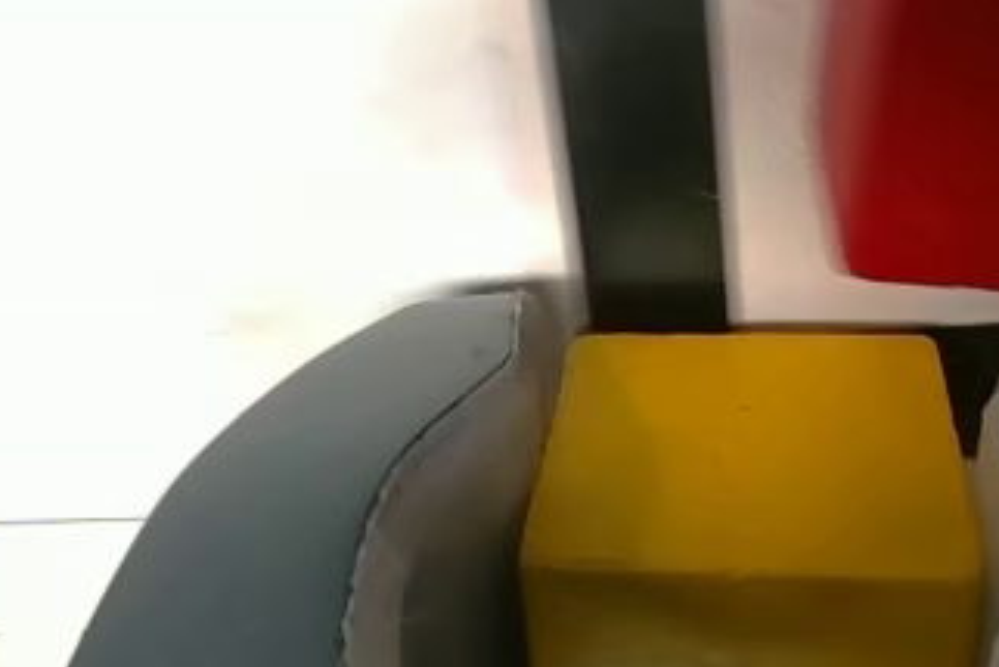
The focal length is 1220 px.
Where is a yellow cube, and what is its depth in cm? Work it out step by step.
Position in the image: (749, 528)
Edge pixels: (522, 569), (976, 530)
Span in the image = sqrt((976 - 522)^2 + (569 - 530)^2) = 456 px
Actual span ≈ 4.0 cm
Depth = focal length * actual span / span in the image = 1220 * 4.0 / 456 = 10.7 cm
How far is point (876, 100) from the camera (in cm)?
8.7
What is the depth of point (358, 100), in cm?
13.5
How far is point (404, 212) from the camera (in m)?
0.141
